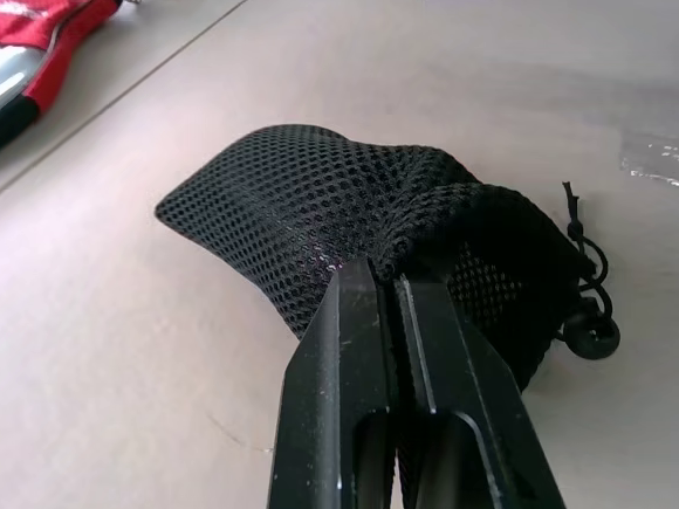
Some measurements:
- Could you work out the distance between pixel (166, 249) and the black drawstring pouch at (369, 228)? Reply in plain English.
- I get 10.1 cm.
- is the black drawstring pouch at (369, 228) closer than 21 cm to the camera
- Yep
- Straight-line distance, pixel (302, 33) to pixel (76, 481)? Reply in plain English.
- approx 29.6 cm
